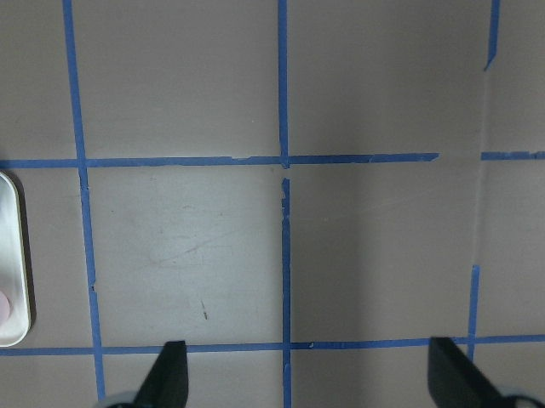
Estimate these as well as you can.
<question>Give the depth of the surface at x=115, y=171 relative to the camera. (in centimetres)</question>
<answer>47</answer>
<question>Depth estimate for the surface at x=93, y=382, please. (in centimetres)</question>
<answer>52</answer>
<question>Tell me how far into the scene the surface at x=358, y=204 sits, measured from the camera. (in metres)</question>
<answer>0.48</answer>
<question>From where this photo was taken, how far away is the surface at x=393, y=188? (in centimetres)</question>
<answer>48</answer>
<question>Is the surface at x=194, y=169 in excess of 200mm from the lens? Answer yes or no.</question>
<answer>Yes.</answer>
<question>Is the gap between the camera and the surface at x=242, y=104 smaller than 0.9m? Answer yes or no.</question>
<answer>Yes.</answer>
